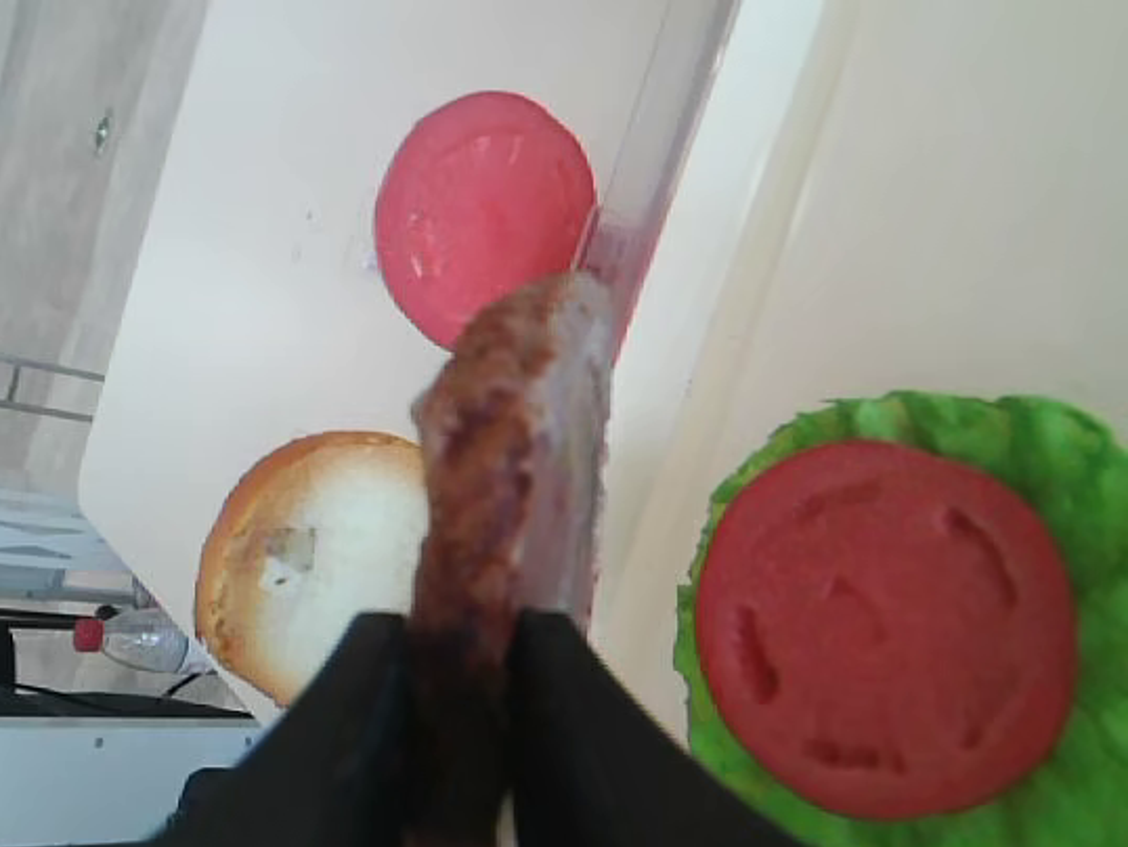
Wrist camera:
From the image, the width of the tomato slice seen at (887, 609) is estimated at 8.1 centimeters.
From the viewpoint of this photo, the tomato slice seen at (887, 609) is 21.8 centimeters away.
